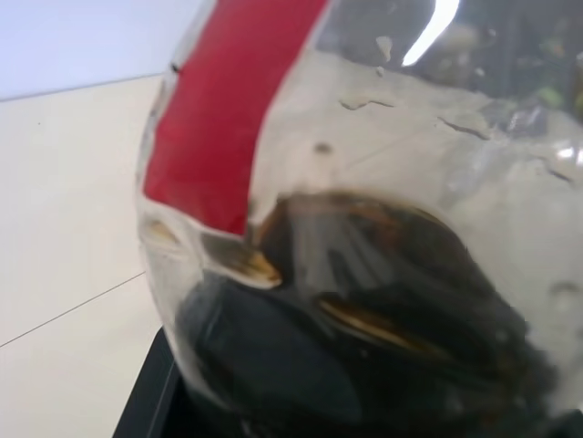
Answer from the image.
closer one? the point at (x=370, y=136) / the point at (x=414, y=190) point at (x=414, y=190)
how far away is the point at (x=263, y=362) from the camera in this shot
[cm] No need to be exact. Leave out the unit. 7
Give the depth of the point at (x=388, y=164) relative to the camera. [cm] No need to be exact. Leave out the unit. 23
How far off is the point at (x=516, y=417) from whoever took this picture? [cm] No need to be exact. Leave out the unit. 9
Is the point at (x=282, y=394) out past 10 cm from the camera? (Y/N) N
